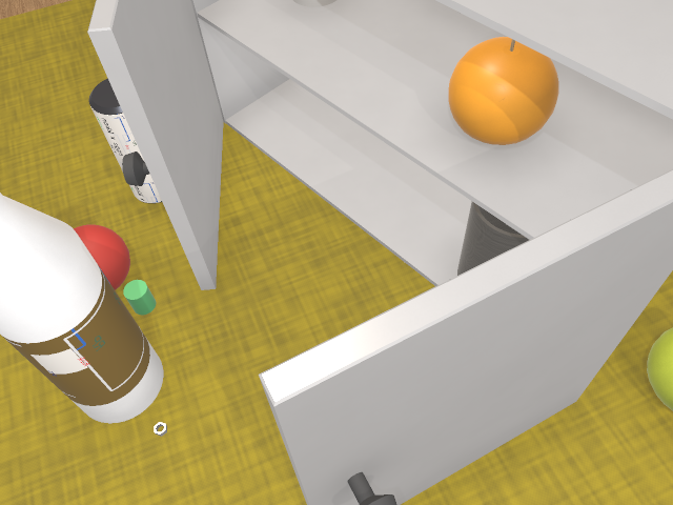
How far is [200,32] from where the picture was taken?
621 millimetres

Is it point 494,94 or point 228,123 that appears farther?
point 228,123

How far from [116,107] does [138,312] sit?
190 mm

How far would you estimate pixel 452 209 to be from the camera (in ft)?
2.043

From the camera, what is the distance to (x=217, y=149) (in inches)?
25.97

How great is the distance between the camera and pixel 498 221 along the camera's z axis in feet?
1.841

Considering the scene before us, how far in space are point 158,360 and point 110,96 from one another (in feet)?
0.802

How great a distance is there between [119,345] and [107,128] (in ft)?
0.736

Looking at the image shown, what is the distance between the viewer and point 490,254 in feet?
1.625

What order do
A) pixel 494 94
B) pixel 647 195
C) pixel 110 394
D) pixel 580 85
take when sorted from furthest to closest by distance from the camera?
pixel 580 85
pixel 110 394
pixel 494 94
pixel 647 195

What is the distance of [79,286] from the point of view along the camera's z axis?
1.263 ft

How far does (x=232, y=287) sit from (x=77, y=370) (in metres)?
0.184

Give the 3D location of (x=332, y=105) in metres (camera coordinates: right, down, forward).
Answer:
(-0.003, -0.126, 0.517)

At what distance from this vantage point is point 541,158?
1.530 ft

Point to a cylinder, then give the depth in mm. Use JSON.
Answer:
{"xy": [139, 297], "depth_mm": 552}

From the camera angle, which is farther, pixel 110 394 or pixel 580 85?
pixel 580 85

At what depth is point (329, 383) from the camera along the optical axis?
0.732ft

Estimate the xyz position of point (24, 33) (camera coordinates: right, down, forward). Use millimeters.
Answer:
(-438, -308, 849)
